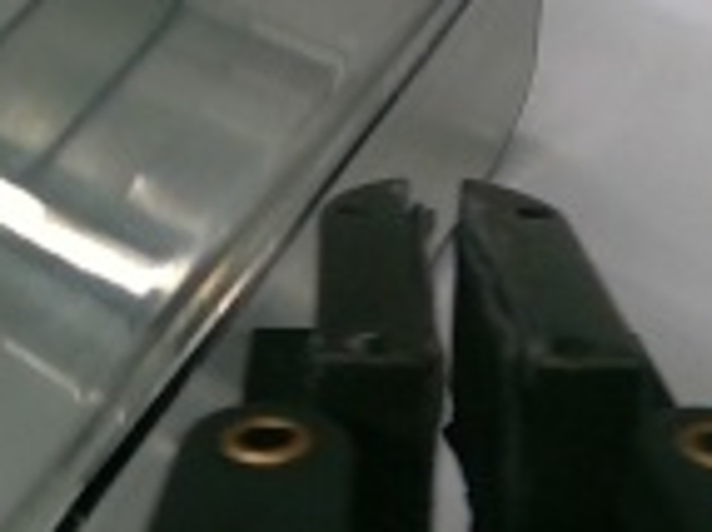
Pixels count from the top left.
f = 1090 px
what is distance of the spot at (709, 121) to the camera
about 15.5 cm
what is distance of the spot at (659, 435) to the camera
about 7.1 cm
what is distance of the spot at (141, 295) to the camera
about 15.4 cm
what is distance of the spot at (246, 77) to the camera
about 17.0 cm
